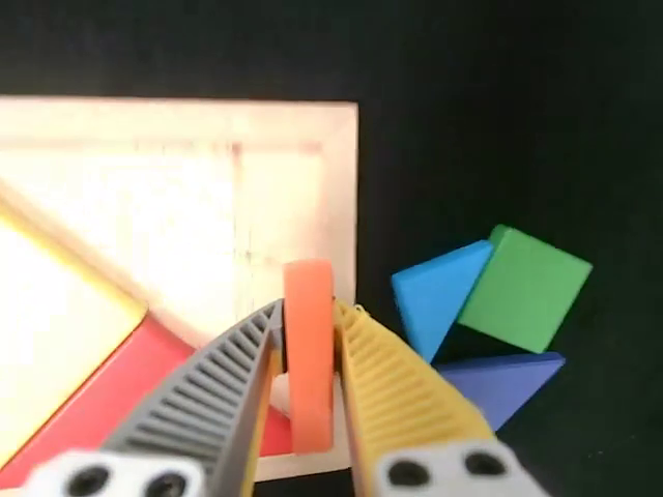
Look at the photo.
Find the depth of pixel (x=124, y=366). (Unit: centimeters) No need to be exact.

14 centimeters.

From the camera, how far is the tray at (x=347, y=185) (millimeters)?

140 millimeters.

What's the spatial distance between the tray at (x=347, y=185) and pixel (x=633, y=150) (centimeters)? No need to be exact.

10 centimeters.

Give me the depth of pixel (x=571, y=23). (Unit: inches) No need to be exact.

6 inches.

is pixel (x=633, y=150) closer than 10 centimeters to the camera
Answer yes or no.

No.

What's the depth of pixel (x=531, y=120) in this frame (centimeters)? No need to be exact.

15 centimeters.

